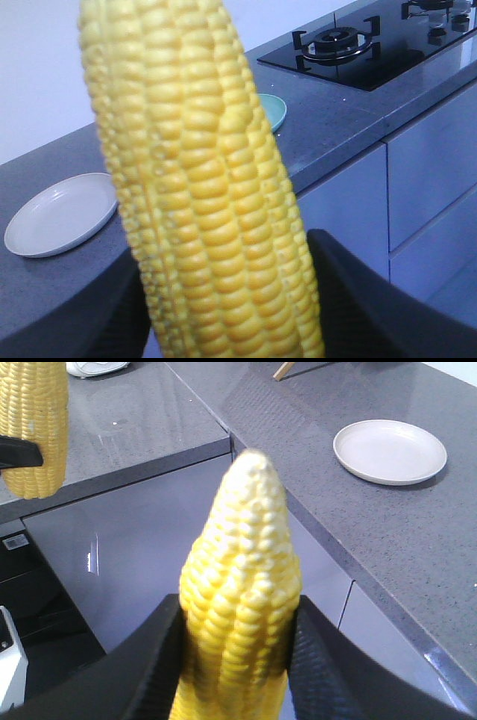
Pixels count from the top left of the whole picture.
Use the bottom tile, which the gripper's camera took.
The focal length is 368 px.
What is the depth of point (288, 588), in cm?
10.3
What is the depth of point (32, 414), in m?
0.263
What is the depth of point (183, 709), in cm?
12.0
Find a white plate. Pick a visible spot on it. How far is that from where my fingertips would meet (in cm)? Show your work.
Where the fingertips would meet: at (238, 621), depth: about 12.0 cm
White plate: at (388, 451), depth: about 73.7 cm
Forward = object depth - fingertip depth = 73.7 - 12.0 = 61.7 cm
Right of the fingertips: about 29.9 cm
Down from the fingertips: about -18.4 cm
Straight-line distance = sqrt(forward^2 + right^2 + down^2) = sqrt(61.7^2 + 29.9^2 + (-18.4)^2) = 71.0 cm
